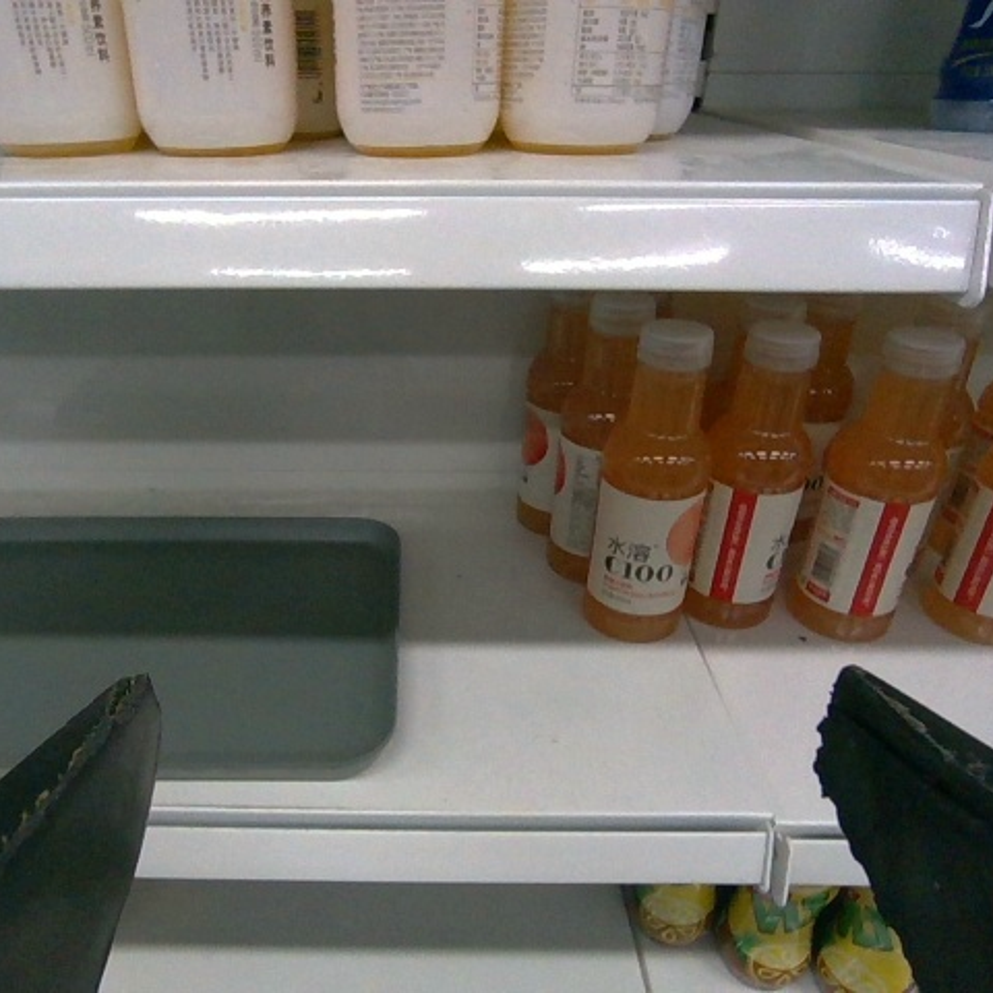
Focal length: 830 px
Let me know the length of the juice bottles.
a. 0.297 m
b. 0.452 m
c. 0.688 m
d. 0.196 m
d
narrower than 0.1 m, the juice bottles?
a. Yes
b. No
a
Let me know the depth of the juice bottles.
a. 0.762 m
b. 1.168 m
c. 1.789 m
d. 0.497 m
d
